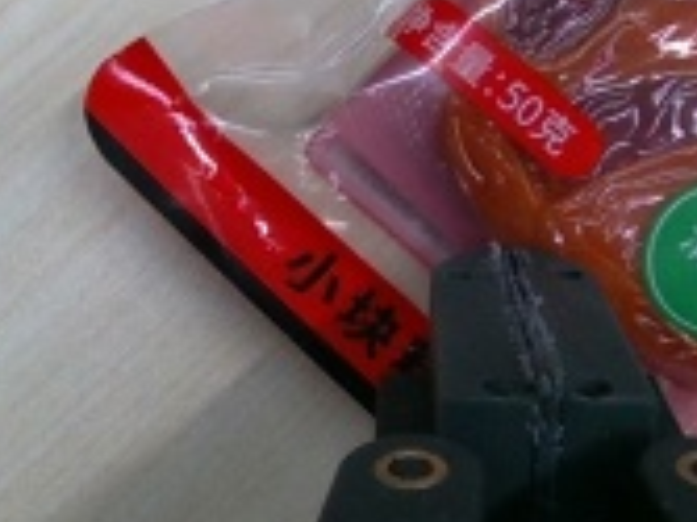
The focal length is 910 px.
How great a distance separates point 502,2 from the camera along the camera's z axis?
0.339ft

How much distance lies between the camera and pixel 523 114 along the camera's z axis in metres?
0.098

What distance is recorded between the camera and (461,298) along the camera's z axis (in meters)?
0.091

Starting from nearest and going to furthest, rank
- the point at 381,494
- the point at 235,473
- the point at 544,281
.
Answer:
the point at 381,494
the point at 544,281
the point at 235,473

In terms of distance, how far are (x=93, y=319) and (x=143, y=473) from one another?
0.021 m

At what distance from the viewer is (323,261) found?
11.3cm

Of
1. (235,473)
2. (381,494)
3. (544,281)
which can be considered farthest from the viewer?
(235,473)

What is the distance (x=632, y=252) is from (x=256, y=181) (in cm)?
4.9

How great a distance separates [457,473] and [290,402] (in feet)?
0.169

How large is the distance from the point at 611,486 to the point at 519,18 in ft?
0.177

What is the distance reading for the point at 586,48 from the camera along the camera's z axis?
0.099 meters

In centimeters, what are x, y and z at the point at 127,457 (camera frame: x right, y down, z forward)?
(-2.8, 2.5, 11.7)

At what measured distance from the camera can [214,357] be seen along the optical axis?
12.0cm

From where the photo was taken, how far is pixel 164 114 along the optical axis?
0.390 ft

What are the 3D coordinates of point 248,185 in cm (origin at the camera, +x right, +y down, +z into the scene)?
(-1.2, -1.0, 11.7)

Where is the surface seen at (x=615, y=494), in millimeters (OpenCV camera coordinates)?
(22, 20, 74)

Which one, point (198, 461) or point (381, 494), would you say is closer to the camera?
point (381, 494)

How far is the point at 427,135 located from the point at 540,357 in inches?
1.23

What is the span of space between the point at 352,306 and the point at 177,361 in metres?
0.028

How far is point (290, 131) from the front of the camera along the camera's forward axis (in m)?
0.115

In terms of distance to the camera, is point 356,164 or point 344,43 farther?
point 344,43

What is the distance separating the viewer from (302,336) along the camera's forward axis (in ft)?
0.382
